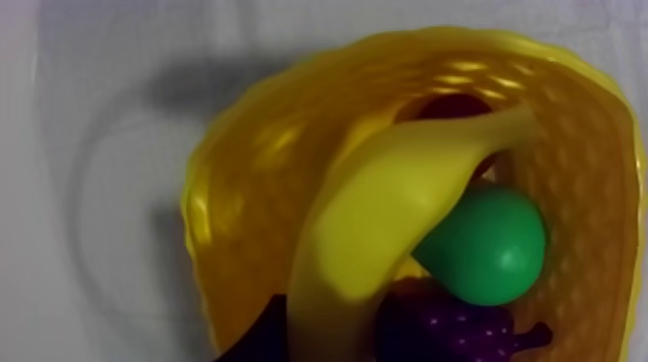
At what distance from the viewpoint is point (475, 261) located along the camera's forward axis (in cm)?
18.2

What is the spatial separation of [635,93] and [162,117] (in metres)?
0.358

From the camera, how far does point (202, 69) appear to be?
25.8 cm

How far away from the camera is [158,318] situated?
30.9 centimetres

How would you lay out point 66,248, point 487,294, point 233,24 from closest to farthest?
point 487,294
point 233,24
point 66,248

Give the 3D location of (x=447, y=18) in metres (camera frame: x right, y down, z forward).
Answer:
(0.079, -0.106, 0.211)

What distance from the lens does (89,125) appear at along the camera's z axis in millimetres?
290

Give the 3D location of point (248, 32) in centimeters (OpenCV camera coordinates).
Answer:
(-5.3, -10.8, 24.5)

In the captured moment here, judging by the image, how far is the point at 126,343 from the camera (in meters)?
0.325

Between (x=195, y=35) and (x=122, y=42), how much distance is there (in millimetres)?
77

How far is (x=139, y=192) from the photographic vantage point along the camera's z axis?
28.9cm

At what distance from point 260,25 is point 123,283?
0.862ft

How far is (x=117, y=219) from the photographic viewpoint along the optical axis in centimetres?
30.0

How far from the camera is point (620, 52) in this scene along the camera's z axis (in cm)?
18.8

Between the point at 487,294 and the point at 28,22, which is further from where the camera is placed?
the point at 28,22

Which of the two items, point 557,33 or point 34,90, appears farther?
point 34,90

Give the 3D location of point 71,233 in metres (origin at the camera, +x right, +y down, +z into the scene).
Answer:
(-0.258, 0.051, 0.316)

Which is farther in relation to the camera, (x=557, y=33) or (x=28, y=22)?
(x=28, y=22)

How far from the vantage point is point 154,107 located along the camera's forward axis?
27.2 centimetres

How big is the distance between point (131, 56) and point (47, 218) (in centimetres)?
19.4

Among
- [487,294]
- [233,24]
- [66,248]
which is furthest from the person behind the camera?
[66,248]

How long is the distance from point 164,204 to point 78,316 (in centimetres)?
18.6

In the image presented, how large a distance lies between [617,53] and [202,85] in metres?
0.305
